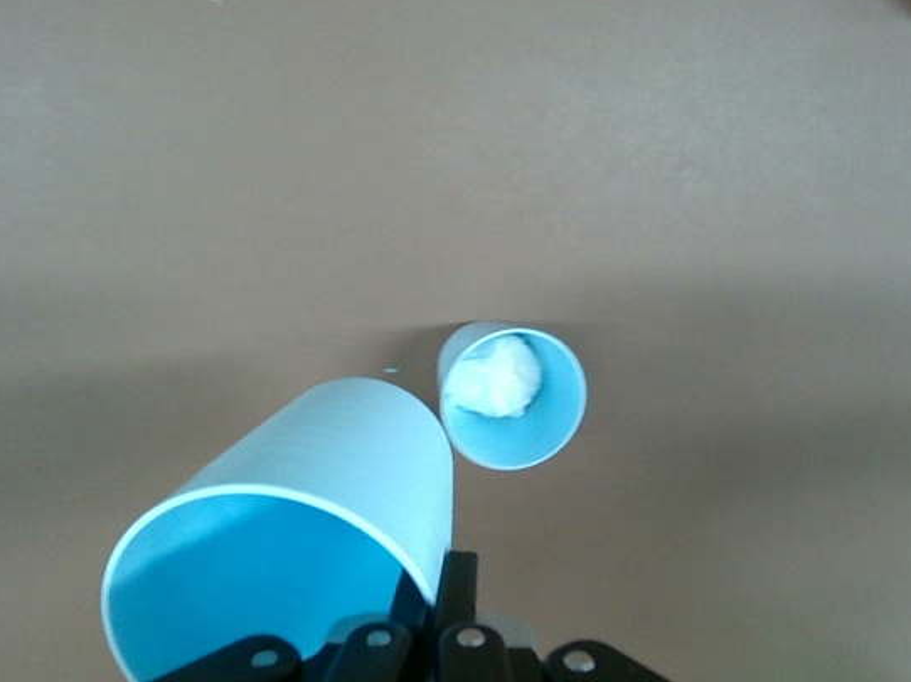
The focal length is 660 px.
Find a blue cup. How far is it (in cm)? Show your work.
Position in the image: (504, 443)
Endpoints: (512, 325), (512, 468)
Span in the image = 468 - 325 = 143 px
True span: about 7.9 cm
Distance = focal length * true span / span in the image = 660 * 7.9 / 143 = 36.5 cm
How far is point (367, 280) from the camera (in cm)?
39.1
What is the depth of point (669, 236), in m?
0.42
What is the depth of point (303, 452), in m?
0.14
